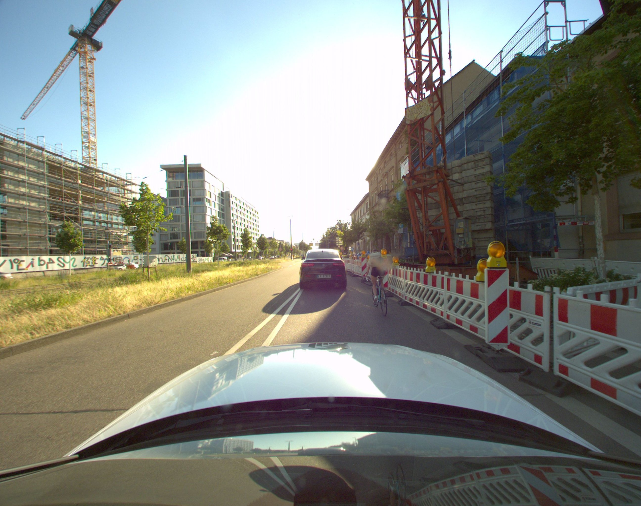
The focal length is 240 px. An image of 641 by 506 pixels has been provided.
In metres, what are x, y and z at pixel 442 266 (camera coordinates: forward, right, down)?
(7.79, 3.81, 0.49)

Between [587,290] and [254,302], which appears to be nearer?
[587,290]

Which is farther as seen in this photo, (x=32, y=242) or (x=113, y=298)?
(x=32, y=242)

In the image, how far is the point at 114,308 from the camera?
617 cm

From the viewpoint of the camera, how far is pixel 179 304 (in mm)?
7428

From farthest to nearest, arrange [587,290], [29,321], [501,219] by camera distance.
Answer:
[501,219]
[29,321]
[587,290]

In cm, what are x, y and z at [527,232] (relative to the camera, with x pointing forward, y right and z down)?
(1135, 957, -90)

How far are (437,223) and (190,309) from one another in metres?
8.90

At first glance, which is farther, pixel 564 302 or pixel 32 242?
pixel 32 242

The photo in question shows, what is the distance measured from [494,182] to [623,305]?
16.5 feet

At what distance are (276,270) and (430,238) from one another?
14.8m

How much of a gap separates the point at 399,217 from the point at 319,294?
10.1m

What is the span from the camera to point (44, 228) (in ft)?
131

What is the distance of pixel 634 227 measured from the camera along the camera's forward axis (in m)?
8.82

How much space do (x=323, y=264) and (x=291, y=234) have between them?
194 feet

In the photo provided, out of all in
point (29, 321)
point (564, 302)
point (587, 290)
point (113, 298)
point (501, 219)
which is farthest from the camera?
point (501, 219)

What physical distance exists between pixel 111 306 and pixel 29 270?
141 feet

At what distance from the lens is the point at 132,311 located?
19.8 feet

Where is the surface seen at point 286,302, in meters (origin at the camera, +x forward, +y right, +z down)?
(7.52, -1.20, 1.57)

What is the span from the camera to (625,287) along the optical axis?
338 centimetres

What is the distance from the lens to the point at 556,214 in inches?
392

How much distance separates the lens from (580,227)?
355 inches

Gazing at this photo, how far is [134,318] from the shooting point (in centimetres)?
582
